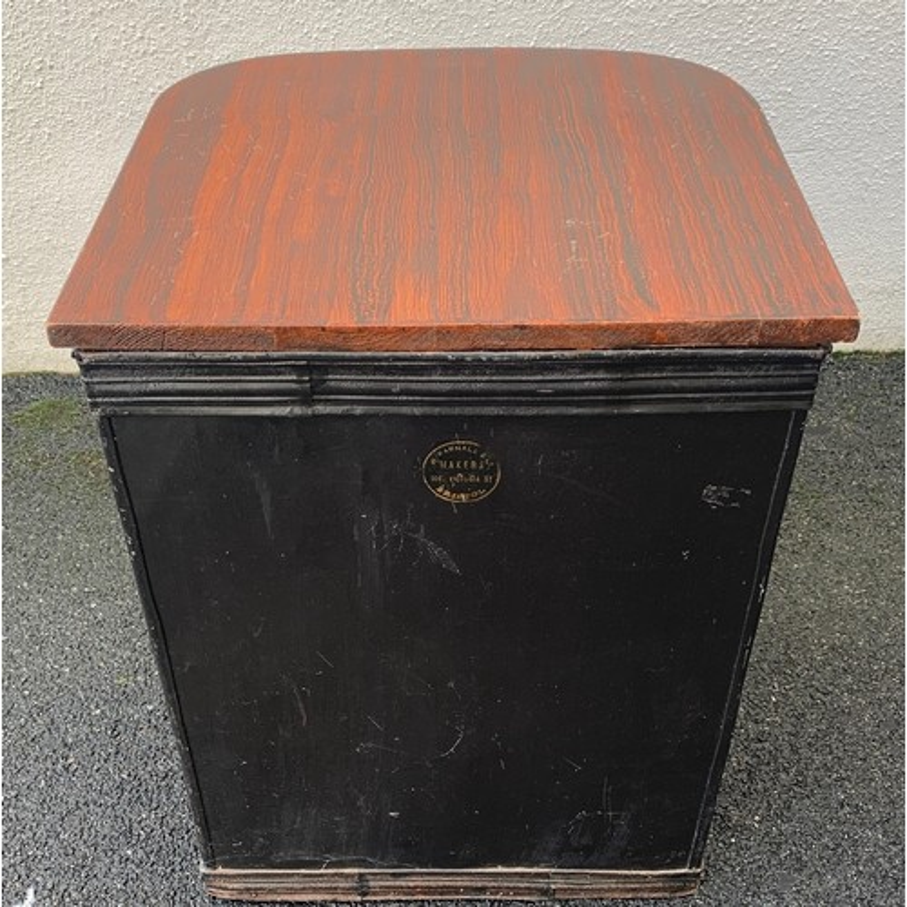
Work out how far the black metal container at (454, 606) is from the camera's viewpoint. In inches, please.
50.1 in

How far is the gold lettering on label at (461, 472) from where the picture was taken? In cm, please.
119.9 cm

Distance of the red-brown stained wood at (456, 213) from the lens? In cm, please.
124.0 cm

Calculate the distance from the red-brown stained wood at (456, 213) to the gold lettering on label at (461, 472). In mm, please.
171 mm

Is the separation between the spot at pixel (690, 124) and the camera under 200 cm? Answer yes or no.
Yes

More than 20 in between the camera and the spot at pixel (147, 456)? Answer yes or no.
Yes

